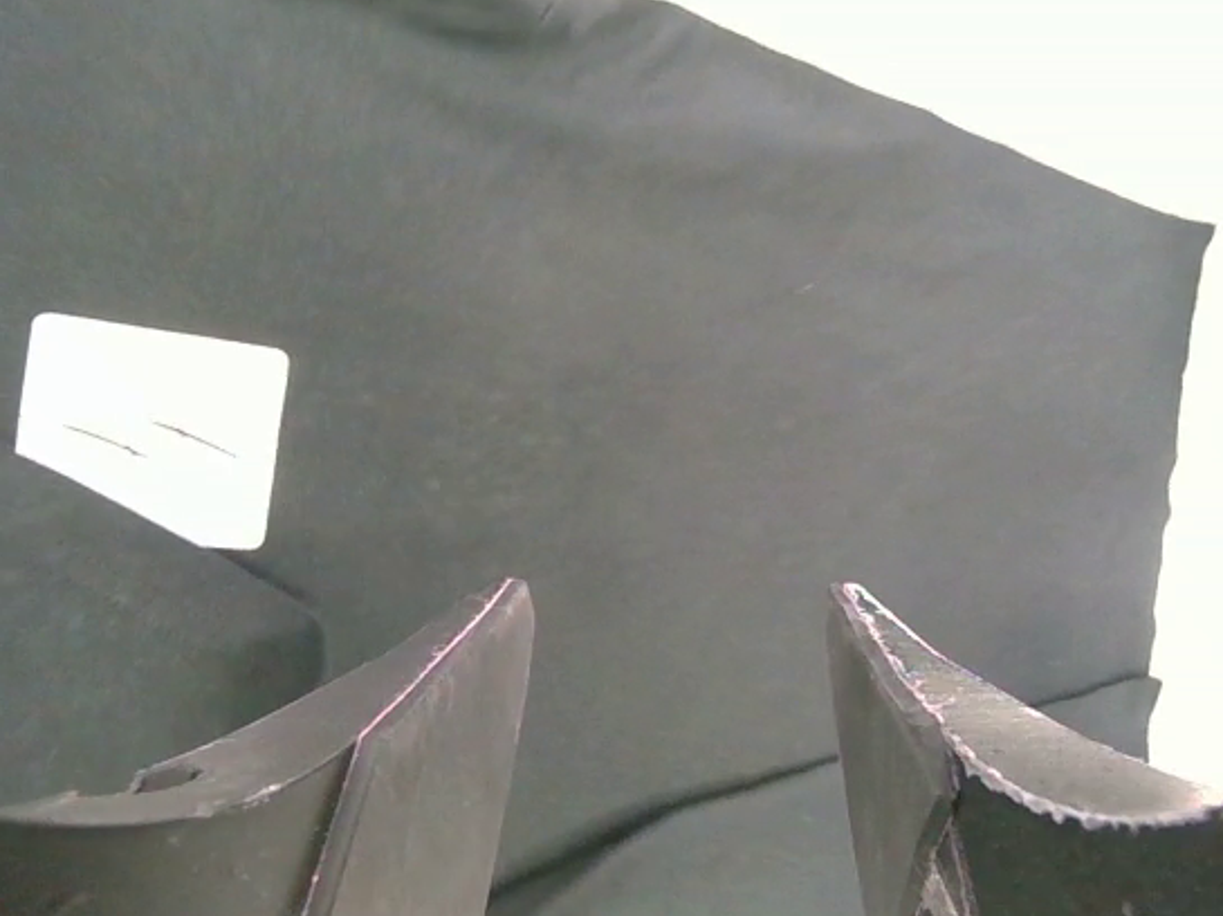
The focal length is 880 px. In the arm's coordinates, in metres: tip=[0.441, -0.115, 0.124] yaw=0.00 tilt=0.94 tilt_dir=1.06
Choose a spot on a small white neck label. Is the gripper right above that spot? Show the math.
Small white neck label: pixel (162, 420)
Where the gripper would land: (454, 522)
Offset right in the image ≈ -0.070 m
Offset up in the image ≈ 0.029 m
Image right, in the arm's axes = (cos(yaw), sin(yaw)) = (cos(0.00), sin(0.00)) = (1.000, 0.000)
Image up, in the arm's axes = (-sin(yaw), cos(yaw)) = (0.000, 1.000)
Move = offset right * image right + offset up * image up = -0.070 * (1.000, 0.000) + 0.029 * (0.000, 1.000) = (-0.070, 0.029) m
New position = tip + move = (0.441, -0.115) + (-0.070, 0.029) = (0.371, -0.086) m
Distance to move = sqrt((-0.070)^2 + 0.029^2) = 0.076 m
Lined up (within 0.02 m)? 0.076 >= 0.02, so no
